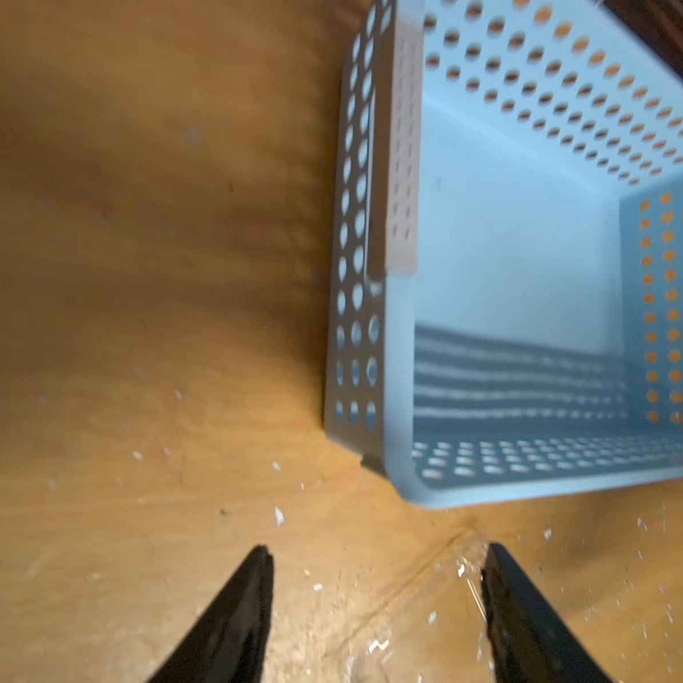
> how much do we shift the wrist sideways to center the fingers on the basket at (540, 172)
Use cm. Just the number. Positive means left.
-13.2
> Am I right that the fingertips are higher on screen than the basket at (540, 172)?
no
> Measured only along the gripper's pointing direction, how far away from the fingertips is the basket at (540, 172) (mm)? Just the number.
246
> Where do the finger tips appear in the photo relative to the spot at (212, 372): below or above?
below
